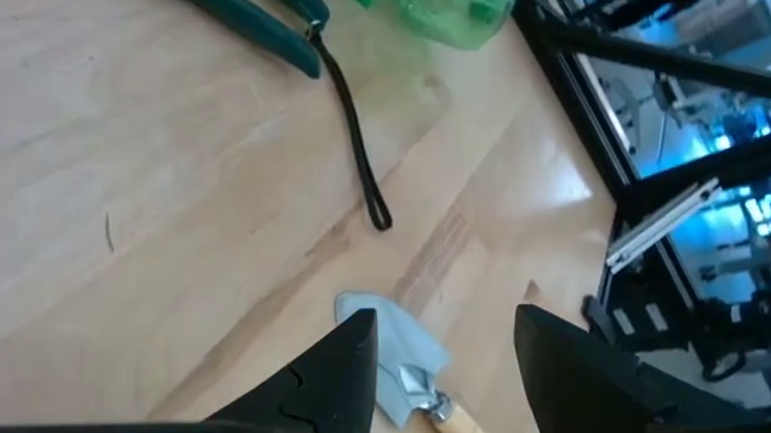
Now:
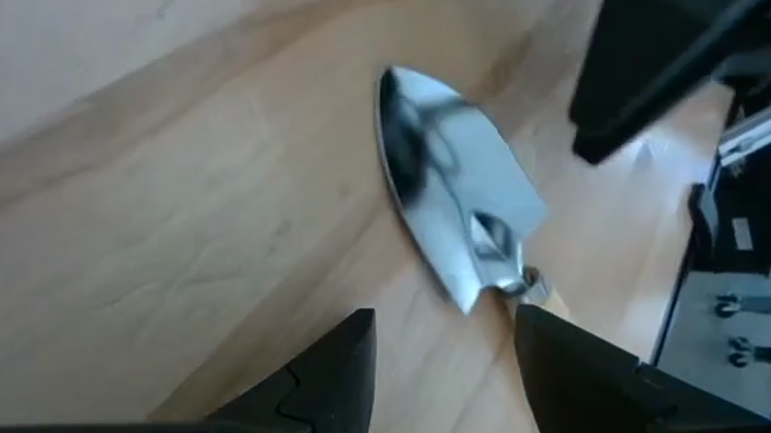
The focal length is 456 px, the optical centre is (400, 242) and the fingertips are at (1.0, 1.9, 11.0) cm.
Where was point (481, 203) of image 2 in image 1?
[405, 359]
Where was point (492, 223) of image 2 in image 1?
[413, 369]
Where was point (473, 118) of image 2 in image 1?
[394, 310]
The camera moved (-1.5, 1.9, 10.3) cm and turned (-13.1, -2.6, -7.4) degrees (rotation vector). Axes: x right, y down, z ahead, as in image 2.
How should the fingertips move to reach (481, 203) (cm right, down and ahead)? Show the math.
Same point in image 1: (405, 359)
Lens distortion: small
Corrected for the turn = (405, 359) rotated by (13.1, 2.6, 7.4) degrees = (417, 254)
Shift in x = 417 - 481 = -64 px
Pixels from centre = 417 - 400 = 17 px
Depth = (focal length * move right - pixels from centre * move ahead) / shift = (456 * (-1.5) - 17 * 10.3) / (-64) = (-684 - 175.1) / (-64) = -859.1 / (-64) = 13.4 cm
Right of the camera = (x - centre x) * depth / focal length = (481 - 400) * 13.4 / 456 = 2.4 cm
Down from the camera = (y - centre y) * depth / focal length = (203 - 242) * 13.4 / 456 = -1.1 cm
Offset = (right, down, depth) - fingertips = (2.4, -1.1, 13.4) - (1.0, 1.9, 11.0) = (1.4, -3.0, 2.4) cm
Would closing now pinch that exact spot? no
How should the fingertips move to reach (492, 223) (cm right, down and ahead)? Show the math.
Same point in image 1: (413, 369)
Lens distortion: small
Corrected for the turn = (413, 369) rotated by (13.1, 2.6, 7.4) degrees = (424, 264)
Shift in x = 424 - 492 = -68 px
Pixels from centre = 424 - 400 = 24 px
Depth = (focal length * move right - pixels from centre * move ahead) / shift = (456 * (-1.5) - 24 * 10.3) / (-68) = (-684 - 247.2) / (-68) = -931.2 / (-68) = 13.7 cm
Right of the camera = (x - centre x) * depth / focal length = (492 - 400) * 13.7 / 456 = 2.8 cm
Down from the camera = (y - centre y) * depth / focal length = (223 - 242) * 13.7 / 456 = -0.6 cm
Offset = (right, down, depth) - fingertips = (2.8, -0.6, 13.7) - (1.0, 1.9, 11.0) = (1.8, -2.5, 2.7) cm
Would closing now pinch that exact spot? no
